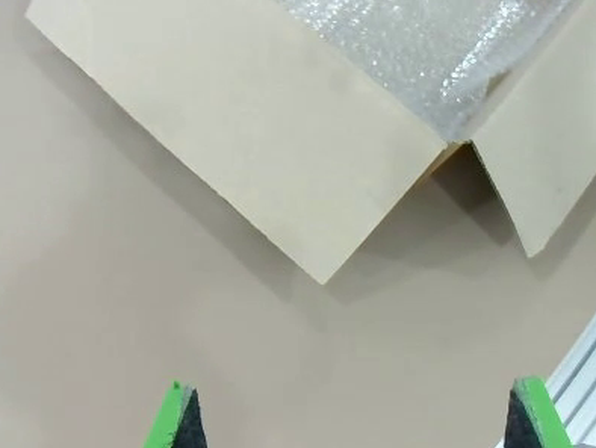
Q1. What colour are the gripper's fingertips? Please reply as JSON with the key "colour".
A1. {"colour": "green"}

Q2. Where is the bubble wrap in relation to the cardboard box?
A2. Inside the cardboard box.

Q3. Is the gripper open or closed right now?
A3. The gripper is open.

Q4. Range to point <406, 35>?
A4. 0.426m

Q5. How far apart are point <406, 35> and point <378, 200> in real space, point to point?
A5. 0.167m

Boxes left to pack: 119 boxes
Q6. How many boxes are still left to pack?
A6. There are 119 boxes left to pack.

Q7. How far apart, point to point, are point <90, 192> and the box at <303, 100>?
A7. 0.186m

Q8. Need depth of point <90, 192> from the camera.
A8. 0.408m

